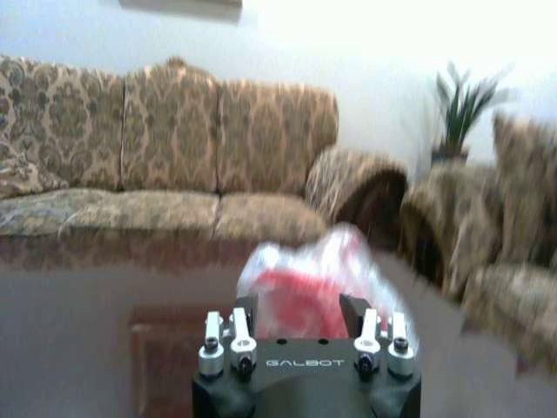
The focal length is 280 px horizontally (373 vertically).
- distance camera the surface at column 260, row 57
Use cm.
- Approximately 196.3 cm.
